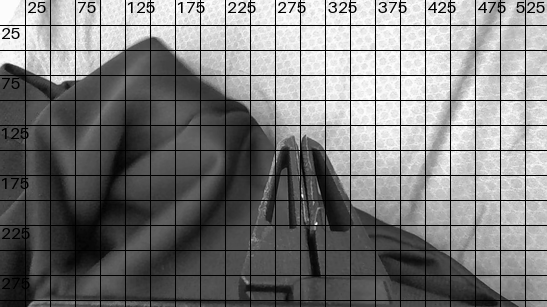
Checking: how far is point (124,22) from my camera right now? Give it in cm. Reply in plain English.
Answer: The distance from the camera to point (124,22) is 29 centimeters.
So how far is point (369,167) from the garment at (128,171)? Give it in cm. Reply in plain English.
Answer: The distance of point (369,167) from the garment at (128,171) is about 18 centimeters.
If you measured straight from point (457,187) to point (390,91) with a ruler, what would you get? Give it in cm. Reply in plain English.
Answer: The distance of point (457,187) from point (390,91) is about 8 centimeters.
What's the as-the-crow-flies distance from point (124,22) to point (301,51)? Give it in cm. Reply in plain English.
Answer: The straight-line distance between point (124,22) and point (301,51) is 20 centimeters.
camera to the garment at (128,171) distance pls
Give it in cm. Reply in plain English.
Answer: The depth of the garment at (128,171) is 21 centimeters.
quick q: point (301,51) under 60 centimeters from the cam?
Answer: Yes.
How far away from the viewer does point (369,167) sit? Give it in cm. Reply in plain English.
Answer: Point (369,167) sits 20 centimeters from the camera.
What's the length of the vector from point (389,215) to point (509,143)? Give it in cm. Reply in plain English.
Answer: Measured in 3D, the distance from point (389,215) to point (509,143) is 9 centimeters.
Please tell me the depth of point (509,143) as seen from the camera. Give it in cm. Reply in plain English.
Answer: Point (509,143) appears at a camera distance of 17 centimeters.
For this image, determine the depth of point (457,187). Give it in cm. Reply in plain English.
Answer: In camera coordinates, point (457,187) has a depth of 18 centimeters.
